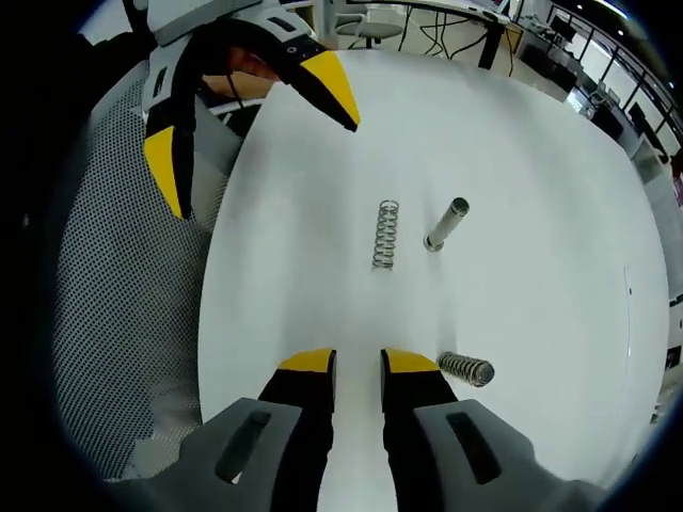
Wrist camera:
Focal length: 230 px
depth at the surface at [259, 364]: 14.5 cm
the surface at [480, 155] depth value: 20.7 cm
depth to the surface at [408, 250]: 17.2 cm
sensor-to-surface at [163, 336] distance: 14.8 cm
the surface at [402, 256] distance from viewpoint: 17.0 cm
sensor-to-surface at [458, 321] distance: 15.1 cm
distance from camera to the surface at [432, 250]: 17.0 cm
